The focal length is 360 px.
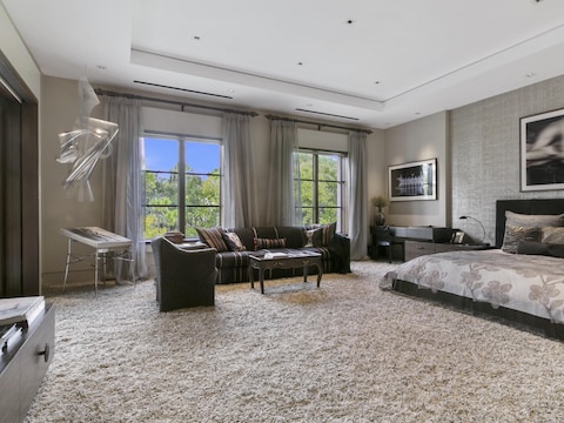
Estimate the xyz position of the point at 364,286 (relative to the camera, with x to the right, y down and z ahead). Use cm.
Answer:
(109, 97, 457)

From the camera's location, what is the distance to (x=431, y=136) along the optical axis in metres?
6.29

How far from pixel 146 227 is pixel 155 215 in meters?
0.22

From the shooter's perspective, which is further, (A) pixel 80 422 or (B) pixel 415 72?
(B) pixel 415 72

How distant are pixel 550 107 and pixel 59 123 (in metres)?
6.62

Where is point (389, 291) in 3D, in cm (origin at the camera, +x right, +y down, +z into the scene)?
(131, 97, 421)

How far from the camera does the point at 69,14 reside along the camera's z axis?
3421mm

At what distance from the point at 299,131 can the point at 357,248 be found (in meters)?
2.60

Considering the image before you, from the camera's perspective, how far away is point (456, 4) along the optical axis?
3.18 m

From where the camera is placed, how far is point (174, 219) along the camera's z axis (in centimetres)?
585

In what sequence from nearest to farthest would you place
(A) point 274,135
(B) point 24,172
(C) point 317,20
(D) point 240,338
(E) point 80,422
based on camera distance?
(E) point 80,422 < (D) point 240,338 < (C) point 317,20 < (B) point 24,172 < (A) point 274,135

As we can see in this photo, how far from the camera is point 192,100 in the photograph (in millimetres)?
5838

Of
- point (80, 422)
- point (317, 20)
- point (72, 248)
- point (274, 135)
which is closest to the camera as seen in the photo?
point (80, 422)

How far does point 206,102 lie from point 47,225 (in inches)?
111

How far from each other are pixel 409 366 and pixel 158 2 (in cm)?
375

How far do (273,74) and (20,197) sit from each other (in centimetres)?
343

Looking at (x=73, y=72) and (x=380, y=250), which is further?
(x=380, y=250)

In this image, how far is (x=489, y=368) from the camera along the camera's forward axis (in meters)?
2.13

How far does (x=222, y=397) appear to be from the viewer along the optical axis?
196cm

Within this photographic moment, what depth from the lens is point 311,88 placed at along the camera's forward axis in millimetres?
5628

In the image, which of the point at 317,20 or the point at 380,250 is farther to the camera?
the point at 380,250

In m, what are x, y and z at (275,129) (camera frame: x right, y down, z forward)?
(-0.09, -1.45, 6.37)

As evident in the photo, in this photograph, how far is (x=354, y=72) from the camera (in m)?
4.99
